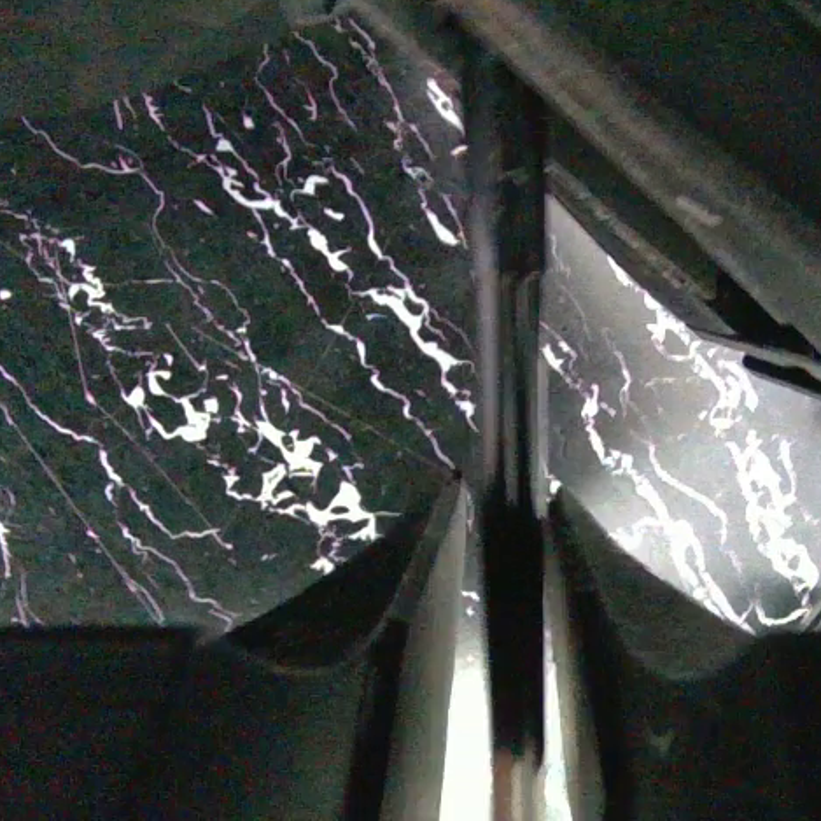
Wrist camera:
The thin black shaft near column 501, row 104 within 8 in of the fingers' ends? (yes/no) yes
